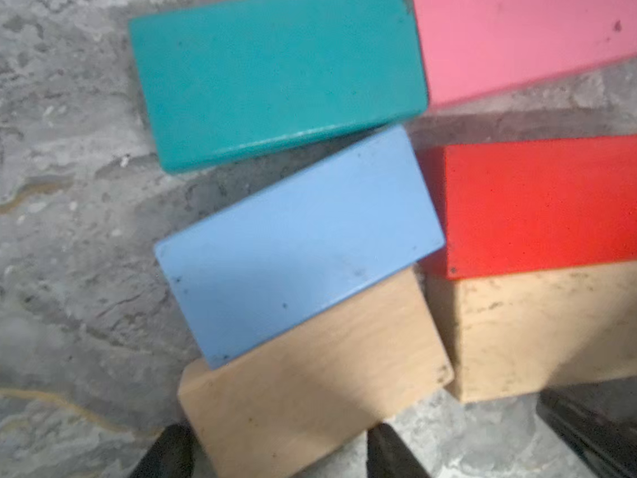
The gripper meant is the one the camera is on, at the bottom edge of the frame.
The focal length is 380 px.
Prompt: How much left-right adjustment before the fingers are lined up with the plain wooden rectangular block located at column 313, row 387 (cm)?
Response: right by 0.7 centimetres

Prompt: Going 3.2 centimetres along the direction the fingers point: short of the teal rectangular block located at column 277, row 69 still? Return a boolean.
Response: false

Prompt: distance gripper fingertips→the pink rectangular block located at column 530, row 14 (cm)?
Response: 11.2 centimetres

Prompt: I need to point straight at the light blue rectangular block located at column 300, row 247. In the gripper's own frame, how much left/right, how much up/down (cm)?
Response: right by 0.4 centimetres, up by 4.9 centimetres

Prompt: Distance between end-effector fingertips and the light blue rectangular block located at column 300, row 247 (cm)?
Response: 5.0 centimetres

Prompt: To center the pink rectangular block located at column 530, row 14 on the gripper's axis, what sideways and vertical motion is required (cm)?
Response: right by 5.6 centimetres, up by 9.1 centimetres

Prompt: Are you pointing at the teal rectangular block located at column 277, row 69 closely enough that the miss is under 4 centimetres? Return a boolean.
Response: false

